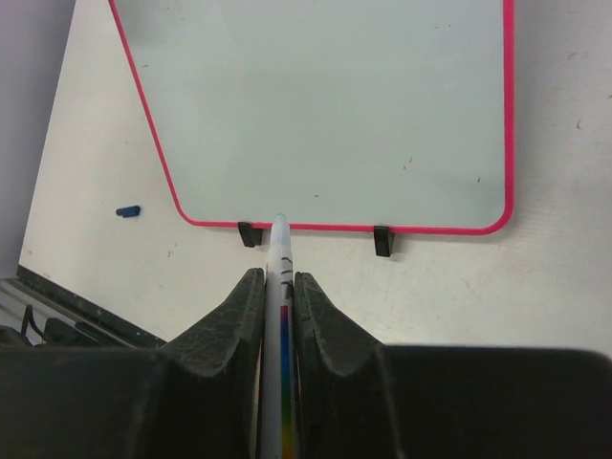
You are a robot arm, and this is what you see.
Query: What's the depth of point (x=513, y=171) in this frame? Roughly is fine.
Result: 0.30 m.
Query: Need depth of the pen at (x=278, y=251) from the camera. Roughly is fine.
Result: 0.16 m.
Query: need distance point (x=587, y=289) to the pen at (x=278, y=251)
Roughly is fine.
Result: 0.28 m.
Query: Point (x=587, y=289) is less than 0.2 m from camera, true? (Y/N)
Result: N.
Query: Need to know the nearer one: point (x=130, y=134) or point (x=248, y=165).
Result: Point (x=248, y=165).
